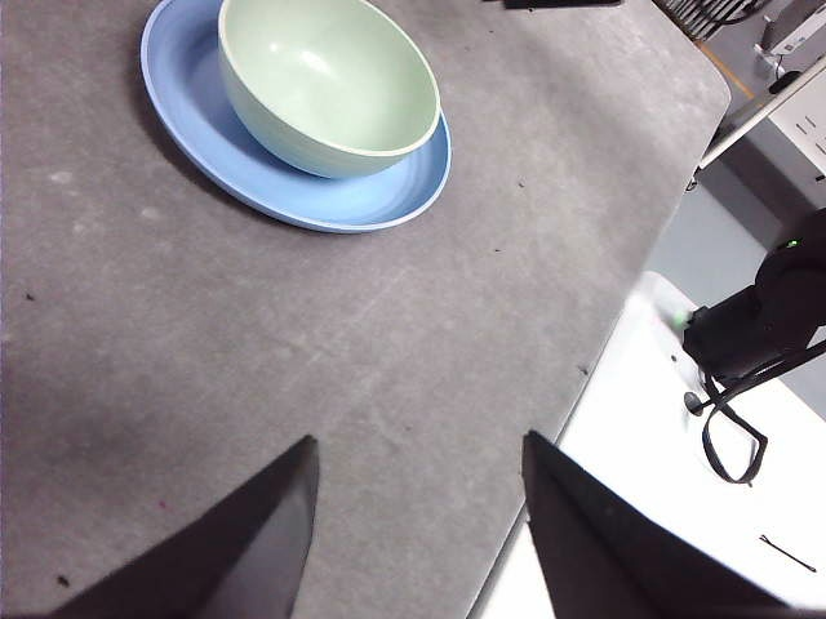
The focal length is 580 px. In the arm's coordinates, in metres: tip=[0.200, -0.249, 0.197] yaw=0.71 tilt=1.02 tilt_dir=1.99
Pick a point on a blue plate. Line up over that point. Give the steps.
Blue plate: pixel (178, 44)
Going straight down, the gripper lands at: (257, 588)
Offset right in the image ~ -0.098 m
Offset up in the image ~ 0.288 m
Image right, in the arm's axes = (cos(yaw), sin(yaw)) = (cos(0.71), sin(0.71)) = (0.758, 0.652)
Image up, in the arm's axes = (-sin(yaw), cos(yaw)) = (-0.652, 0.758)
Move = offset right * image right + offset up * image up = -0.098 * (0.758, 0.652) + 0.288 * (-0.652, 0.758) = (-0.262, 0.154) m
New position = tip + move = (0.200, -0.249) + (-0.262, 0.154) = (-0.062, -0.095) m
Length of the move = sqrt((-0.262)**2 + 0.154**2) = 0.304 m
Lined up before the move (within 0.02 m)? 0.304 >= 0.02, so no
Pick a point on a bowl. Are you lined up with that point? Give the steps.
Bowl: pixel (328, 83)
Going straight down, the gripper lands at: (257, 588)
Offset right in the image ~ -0.006 m (as if seen from straight overhead; perspective puts the point's pixel right of the landing spot)
Offset up in the image ~ 0.317 m
Image right, in the arm's axes = (cos(yaw), sin(yaw)) = (cos(0.71), sin(0.71)) = (0.758, 0.652)
Image up, in the arm's axes = (-sin(yaw), cos(yaw)) = (-0.652, 0.758)
Move = offset right * image right + offset up * image up = -0.006 * (0.758, 0.652) + 0.317 * (-0.652, 0.758) = (-0.211, 0.236) m
New position = tip + move = (0.200, -0.249) + (-0.211, 0.236) = (-0.011, -0.013) m
Length of the move = sqrt((-0.211)**2 + 0.236**2) = 0.317 m
Lined up (within 0.02 m)? 0.317 >= 0.02, so no
